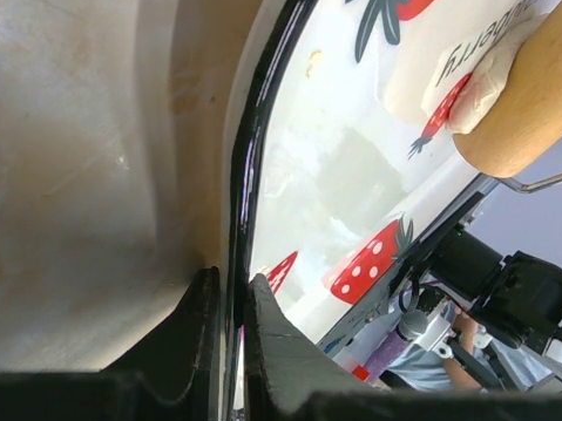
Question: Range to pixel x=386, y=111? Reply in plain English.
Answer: About 17.6 cm from the camera.

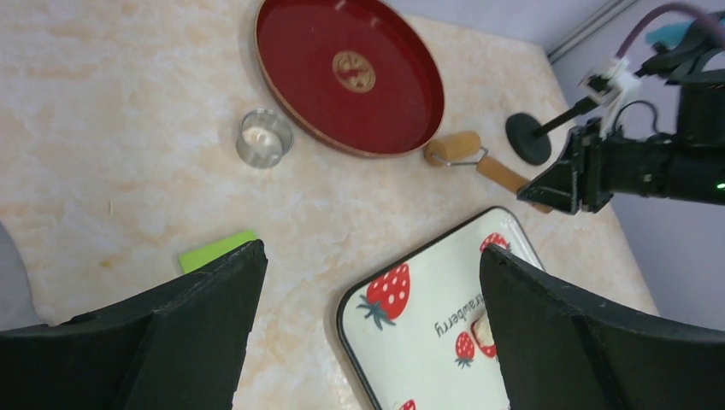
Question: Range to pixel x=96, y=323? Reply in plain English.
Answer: About 6.7 cm from the camera.

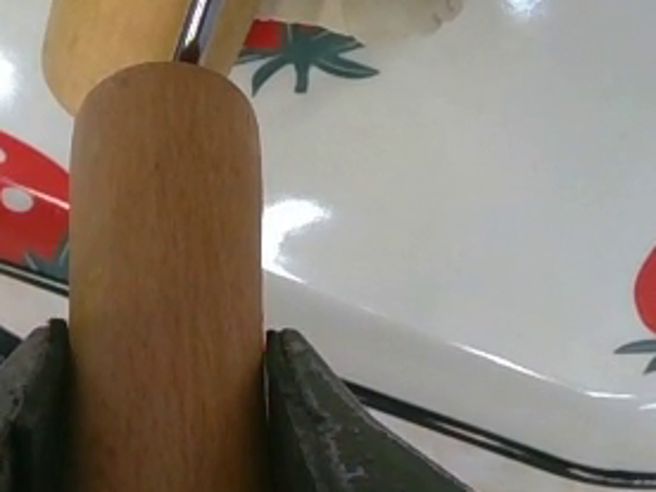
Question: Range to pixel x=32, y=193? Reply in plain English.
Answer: About 28.0 cm from the camera.

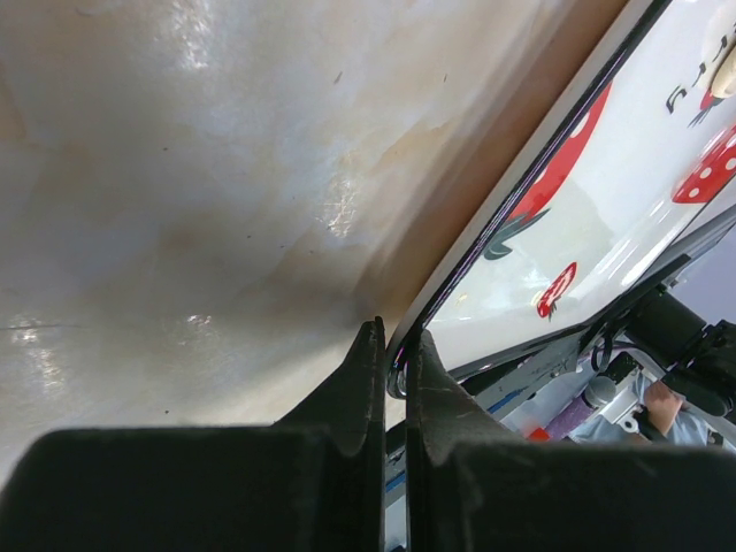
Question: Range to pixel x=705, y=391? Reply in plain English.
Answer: About 43.5 cm from the camera.

